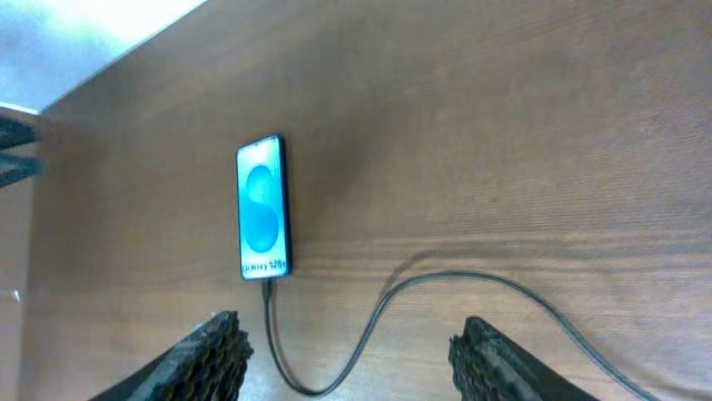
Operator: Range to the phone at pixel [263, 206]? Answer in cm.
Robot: ~41 cm.
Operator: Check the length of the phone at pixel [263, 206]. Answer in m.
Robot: ~0.16 m.
